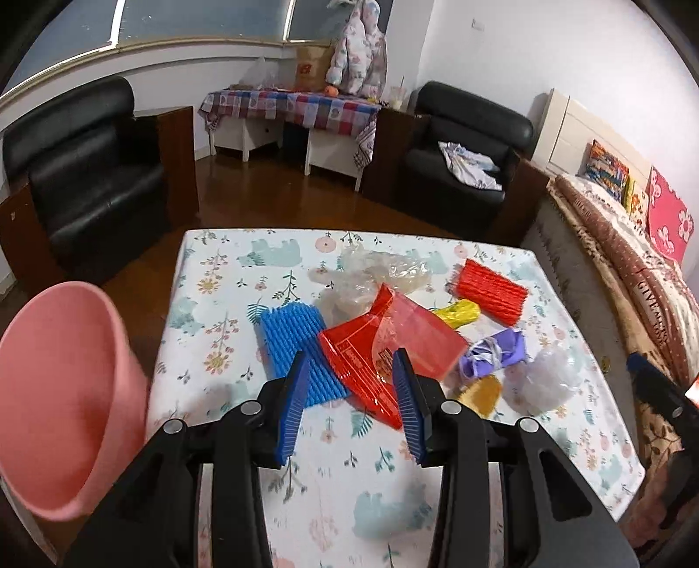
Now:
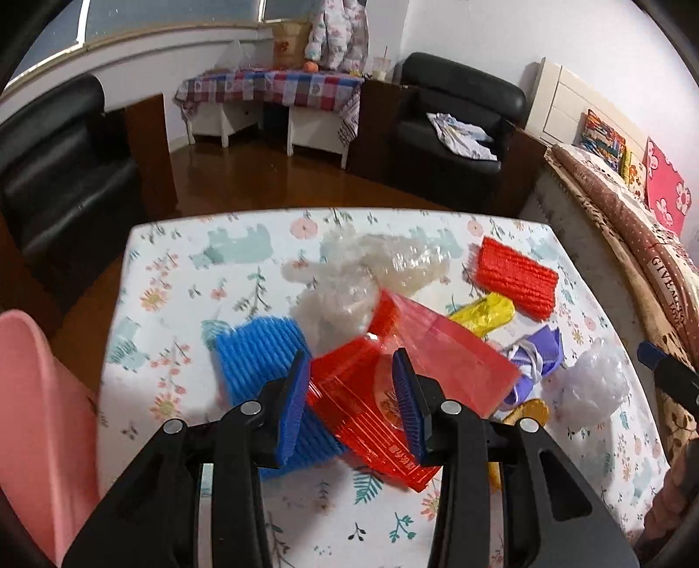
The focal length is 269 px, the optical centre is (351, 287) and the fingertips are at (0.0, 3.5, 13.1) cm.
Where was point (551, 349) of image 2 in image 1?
[509, 342]
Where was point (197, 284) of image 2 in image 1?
[243, 278]
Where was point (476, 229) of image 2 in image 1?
[462, 252]
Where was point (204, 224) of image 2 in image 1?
[248, 234]
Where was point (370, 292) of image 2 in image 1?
[371, 290]
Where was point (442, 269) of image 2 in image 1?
[424, 279]
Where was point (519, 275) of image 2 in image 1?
[491, 289]
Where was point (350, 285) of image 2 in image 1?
[357, 284]
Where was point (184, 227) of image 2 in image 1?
[232, 235]
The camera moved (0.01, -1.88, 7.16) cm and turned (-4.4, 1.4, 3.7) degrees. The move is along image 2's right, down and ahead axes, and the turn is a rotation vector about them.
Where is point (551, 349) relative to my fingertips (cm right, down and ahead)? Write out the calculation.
Same point in image 1: (509, 342)
Lens distortion: too large to triangulate
Estimated depth ≈ 15.2 cm
Right of the camera ≈ 14.6 cm
Down from the camera ≈ 4.5 cm
Offset = (right, down, depth) - fingertips = (14.6, 4.5, 15.2) - (0.0, 3.5, 13.1) = (14.6, 1.0, 2.1) cm
Between the fingers? no
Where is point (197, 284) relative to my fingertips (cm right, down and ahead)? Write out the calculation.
Same point in image 1: (243, 278)
Lens distortion: too large to triangulate
Estimated depth ≈ 17.1 cm
Right of the camera ≈ -11.1 cm
Down from the camera ≈ -0.2 cm
Offset = (right, down, depth) - fingertips = (-11.1, -0.2, 17.1) - (0.0, 3.5, 13.1) = (-11.1, -3.7, 4.0) cm
Between the fingers? no
